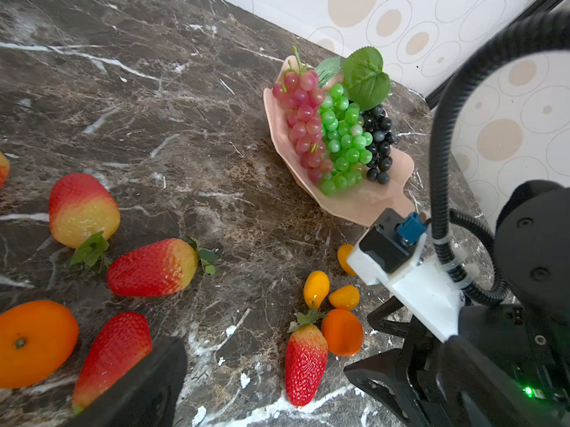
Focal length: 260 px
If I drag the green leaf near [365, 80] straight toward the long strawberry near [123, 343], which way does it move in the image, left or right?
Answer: Left.
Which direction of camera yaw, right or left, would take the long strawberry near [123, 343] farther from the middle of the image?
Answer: Right.
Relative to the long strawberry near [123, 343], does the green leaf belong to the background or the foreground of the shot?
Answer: The background.
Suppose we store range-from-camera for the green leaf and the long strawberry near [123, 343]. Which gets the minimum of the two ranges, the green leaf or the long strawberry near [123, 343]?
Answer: The long strawberry.
